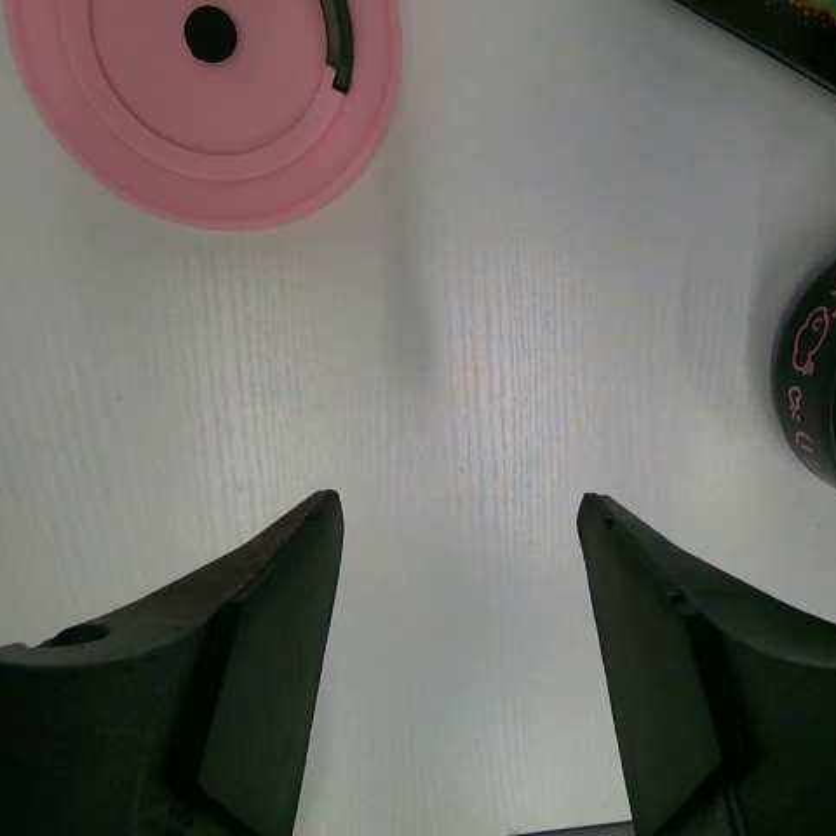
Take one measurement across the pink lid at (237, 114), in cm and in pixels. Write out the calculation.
True size ≈ 11.1 cm
Endpoints: (42, 114), (391, 114)
Apparent size = 391 - 42 = 349 px
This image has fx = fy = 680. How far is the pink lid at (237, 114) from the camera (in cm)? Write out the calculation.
Depth = focal length × true size / apparent size = 680 × 11.1 / 349 = 21.6 cm
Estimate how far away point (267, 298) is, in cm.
25.7
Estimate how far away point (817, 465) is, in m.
0.278
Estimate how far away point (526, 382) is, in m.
0.279
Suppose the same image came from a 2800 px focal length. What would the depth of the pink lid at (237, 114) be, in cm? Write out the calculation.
Depth = focal length × true size / apparent size = 2800 × 11.1 / 349 = 89.1 cm
